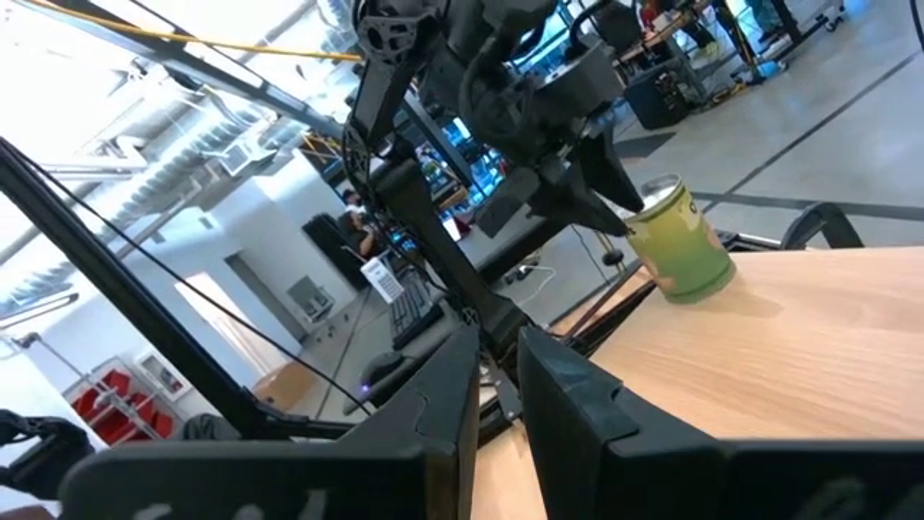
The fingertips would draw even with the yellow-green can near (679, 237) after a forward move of 29 cm.
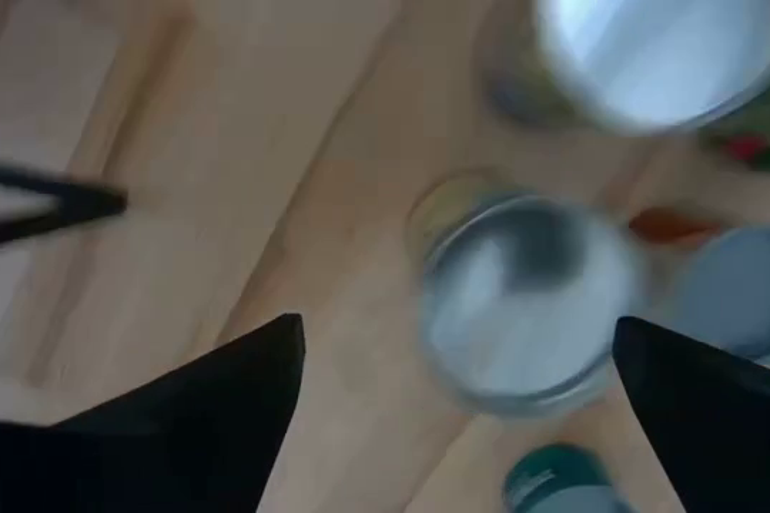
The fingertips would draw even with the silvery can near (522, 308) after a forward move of 3 cm.
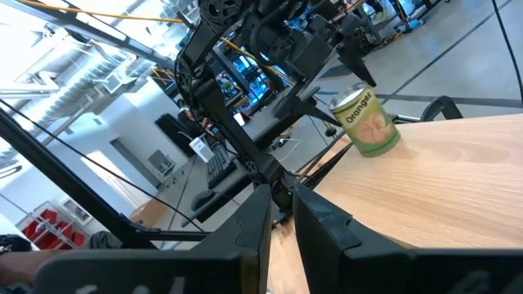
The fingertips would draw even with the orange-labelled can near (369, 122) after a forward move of 30 cm.
